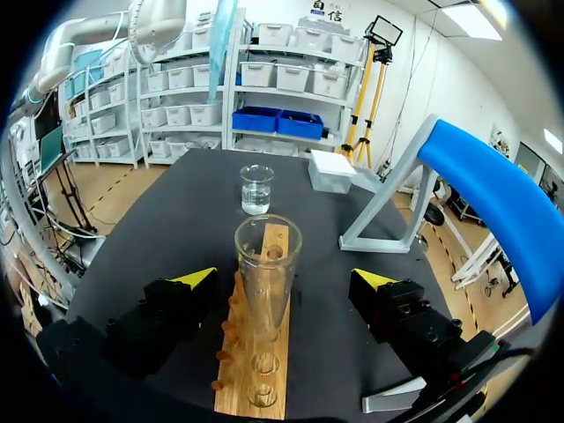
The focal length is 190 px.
Prompt: Estimate the distance between the camera and point <330, 90>. Answer in inches. Reply in plain English.
Response: Depth: 53.5 inches.

Prompt: What's the camera's distance to point <174, 120>, in inches? Reply in plain English.
Response: Approximately 62.6 inches.

Prompt: Give me the direct distance from point <248, 120> to point <322, 352>. Answer in inches. Reply in plain English.
Response: Estimated: 67.9 inches.

Prompt: Can you tell how far point <322, 352> is from the camera, in inches? Reply in plain English.
Response: Approximately 7.1 inches.

Prompt: Which is the more distant of point <401, 275> and point <248, 120>? Reply in plain English.
Response: Point <248, 120>, it's more distant.

Prompt: Compute the norm of the vector from point <330, 90> to point <174, 120>. Answer in inches. Reply in plain English.
Response: It comes to 63.2 inches.

